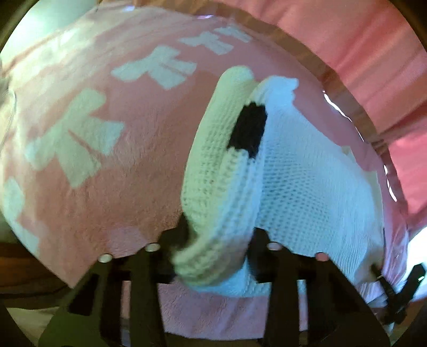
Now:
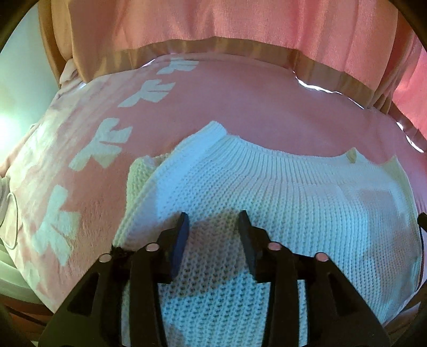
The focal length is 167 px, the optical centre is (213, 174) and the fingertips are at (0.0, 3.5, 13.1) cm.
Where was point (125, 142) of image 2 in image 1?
[190, 74]
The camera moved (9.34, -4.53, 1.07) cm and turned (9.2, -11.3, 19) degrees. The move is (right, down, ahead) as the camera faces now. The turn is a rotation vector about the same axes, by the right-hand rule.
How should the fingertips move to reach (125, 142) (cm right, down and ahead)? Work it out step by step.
Match in image 1: (190, 74)
Lens distortion: noticeable, but triangulation still works here
With the camera's turn undone = (190, 74) rotated by (-9.2, 11.3, -19) degrees = (199, 115)
Parallax in x = 199 - 125 = 74 px
Pixels from centre = 199 - 213 = -14 px
Depth = (focal length · move right - pixels from centre · move ahead) / parallax = (167 · 9.34 - (-14) · 1.07) / 74 = (1559.78 - (-14.98)) / 74 = 1574.76 / 74 = 21.3 cm
Right of the camera ≈ -12.6 cm
Down from the camera ≈ -4.6 cm
Offset = (right, down, depth) - fingertips = (-12.6, -4.6, 21.3) - (0.0, 3.5, 13.1) = (-12.6, -8.1, 8.2) cm
Would the fingertips close on that exact spot? no
